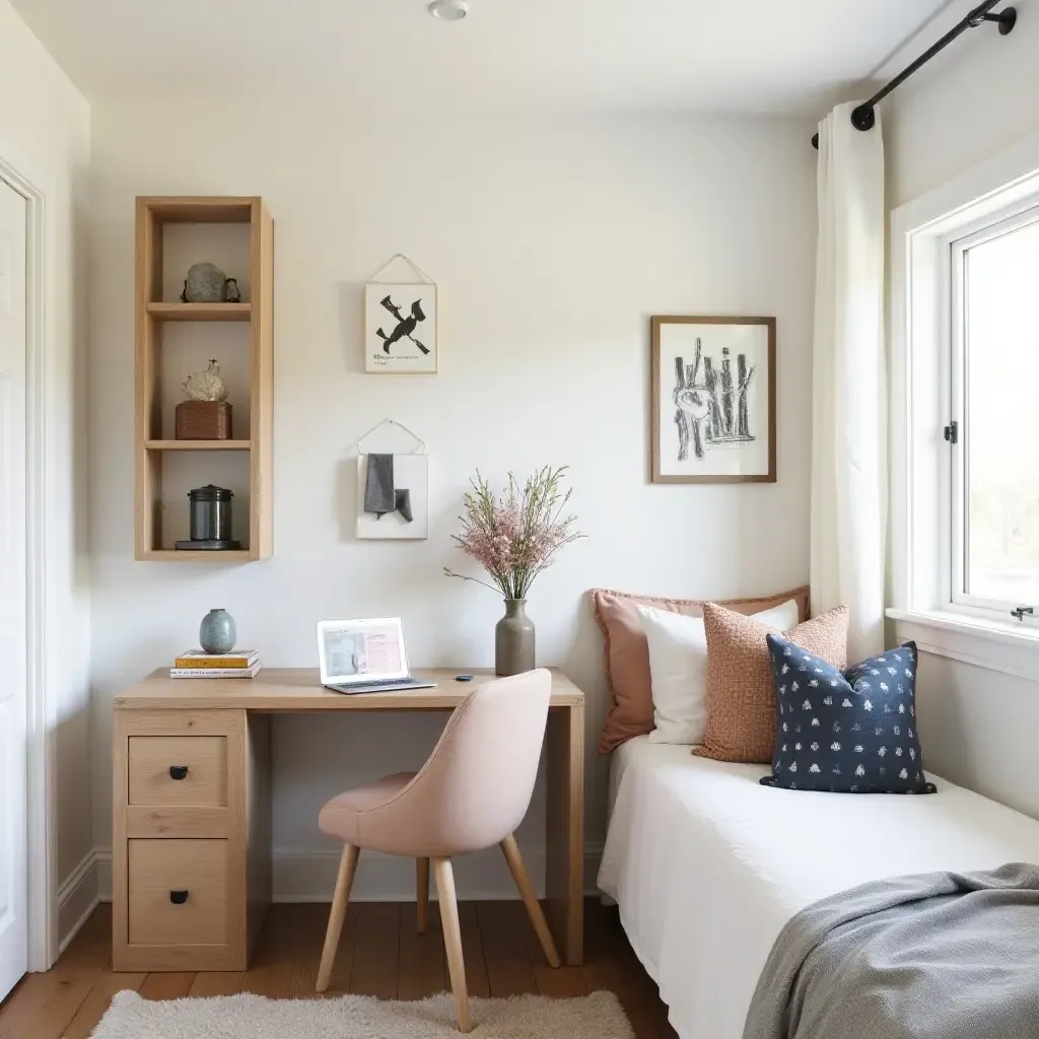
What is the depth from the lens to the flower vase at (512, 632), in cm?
306.2
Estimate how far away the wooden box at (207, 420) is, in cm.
305.7
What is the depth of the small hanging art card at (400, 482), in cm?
327.5
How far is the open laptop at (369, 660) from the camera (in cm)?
301.6
